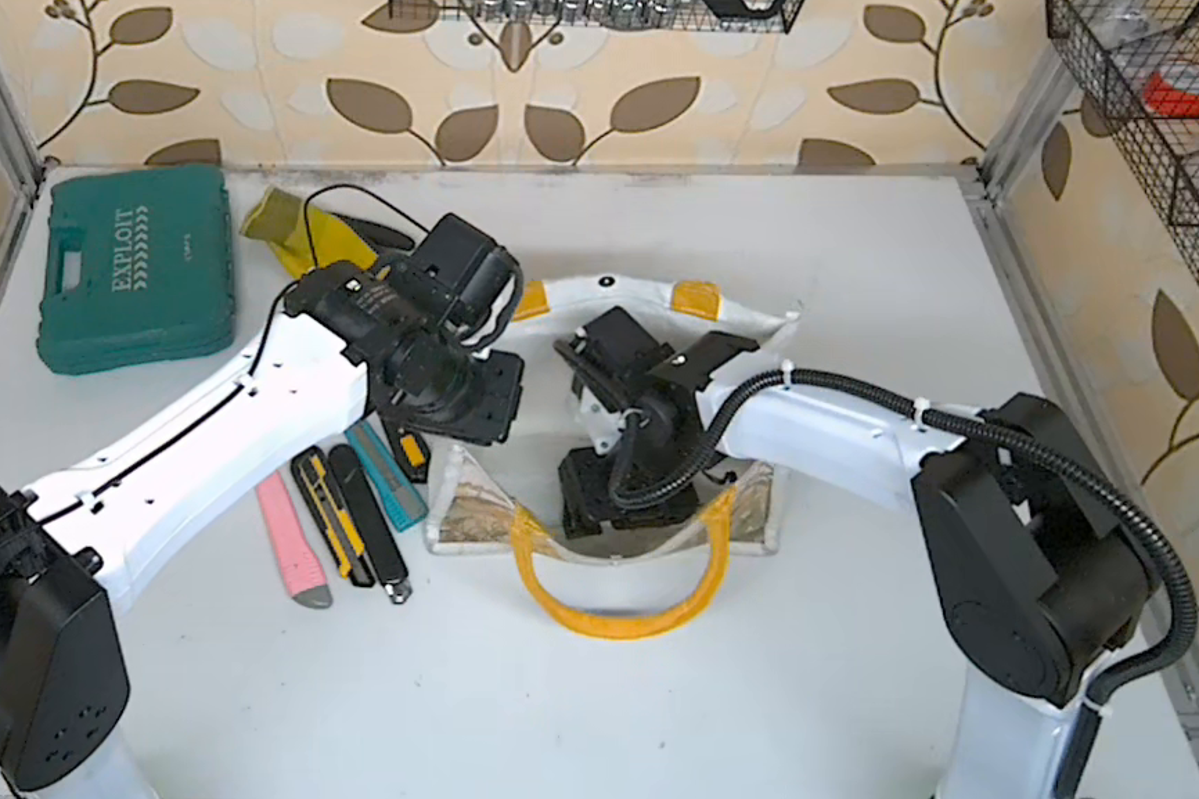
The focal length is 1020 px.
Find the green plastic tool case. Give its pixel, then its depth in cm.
(136, 262), 108.1 cm
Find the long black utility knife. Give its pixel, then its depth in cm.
(388, 567), 90.6 cm
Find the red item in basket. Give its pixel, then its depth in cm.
(1173, 90), 82.1 cm
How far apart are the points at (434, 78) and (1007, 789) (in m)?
0.839
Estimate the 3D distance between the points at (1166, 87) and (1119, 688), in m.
0.529
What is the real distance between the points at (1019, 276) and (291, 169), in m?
0.857
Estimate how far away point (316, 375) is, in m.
0.541
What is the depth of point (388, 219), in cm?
117.8
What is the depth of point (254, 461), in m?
0.516
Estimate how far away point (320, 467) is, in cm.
96.4
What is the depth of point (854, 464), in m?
0.574
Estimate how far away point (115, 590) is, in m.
0.453
